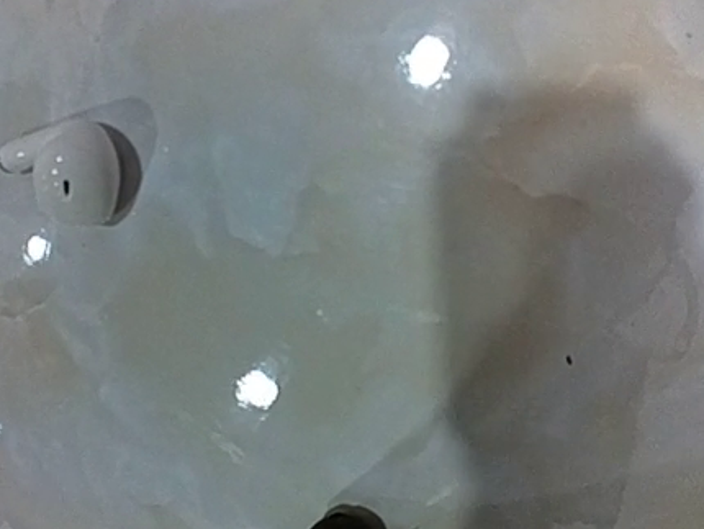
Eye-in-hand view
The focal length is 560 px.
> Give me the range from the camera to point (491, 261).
Approx. 8.1 centimeters.
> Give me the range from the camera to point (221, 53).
Approx. 8.5 centimeters.
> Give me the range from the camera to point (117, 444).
Approx. 10.6 centimeters.
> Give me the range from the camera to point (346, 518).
Approx. 9.1 centimeters.
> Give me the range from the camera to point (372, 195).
Approx. 8.3 centimeters.
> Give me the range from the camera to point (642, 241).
Approx. 7.5 centimeters.
